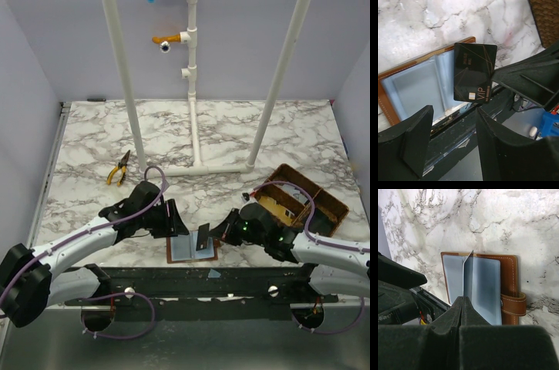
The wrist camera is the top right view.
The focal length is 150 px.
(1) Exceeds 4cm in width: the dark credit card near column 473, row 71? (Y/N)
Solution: Y
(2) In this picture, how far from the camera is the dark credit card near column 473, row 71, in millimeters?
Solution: In camera coordinates, the dark credit card near column 473, row 71 has a depth of 197mm.
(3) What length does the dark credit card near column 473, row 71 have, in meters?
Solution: The longest visible dimension of the dark credit card near column 473, row 71 is 0.083m.
